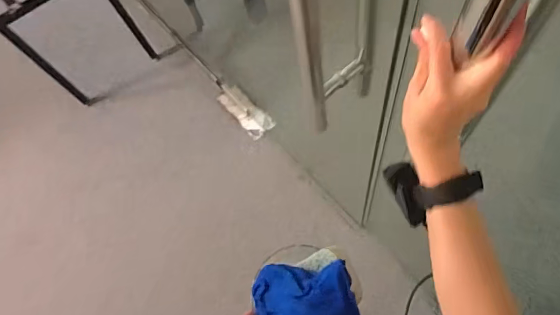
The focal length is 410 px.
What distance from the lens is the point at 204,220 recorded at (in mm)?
1713

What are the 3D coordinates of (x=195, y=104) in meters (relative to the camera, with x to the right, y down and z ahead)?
(-0.355, -0.227, 1.811)

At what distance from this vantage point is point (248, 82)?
5.634 feet

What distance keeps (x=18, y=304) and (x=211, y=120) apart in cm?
122.8

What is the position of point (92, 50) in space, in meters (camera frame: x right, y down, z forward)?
(-0.883, -0.512, 2.065)

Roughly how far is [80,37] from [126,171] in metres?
0.69

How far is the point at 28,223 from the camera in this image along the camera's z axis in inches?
79.35

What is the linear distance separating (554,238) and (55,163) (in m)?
2.04

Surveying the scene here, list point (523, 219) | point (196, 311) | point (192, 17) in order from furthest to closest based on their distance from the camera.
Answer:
1. point (192, 17)
2. point (196, 311)
3. point (523, 219)

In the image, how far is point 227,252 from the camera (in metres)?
1.64

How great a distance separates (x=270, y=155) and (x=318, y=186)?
0.24 metres

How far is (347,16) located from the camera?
593 mm

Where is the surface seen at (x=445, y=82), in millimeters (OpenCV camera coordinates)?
(140, -63, 334)

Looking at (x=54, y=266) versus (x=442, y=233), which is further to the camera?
(x=54, y=266)

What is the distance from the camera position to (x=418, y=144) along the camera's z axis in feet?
1.27

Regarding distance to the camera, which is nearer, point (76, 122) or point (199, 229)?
point (199, 229)

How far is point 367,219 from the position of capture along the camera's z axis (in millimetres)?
1459

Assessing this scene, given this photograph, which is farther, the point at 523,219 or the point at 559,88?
the point at 523,219

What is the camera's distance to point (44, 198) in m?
1.98

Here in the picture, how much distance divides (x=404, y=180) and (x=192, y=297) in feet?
4.60

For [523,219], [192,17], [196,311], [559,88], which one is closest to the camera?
[559,88]

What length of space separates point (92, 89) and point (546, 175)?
79.79 inches

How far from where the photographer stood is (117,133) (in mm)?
1910
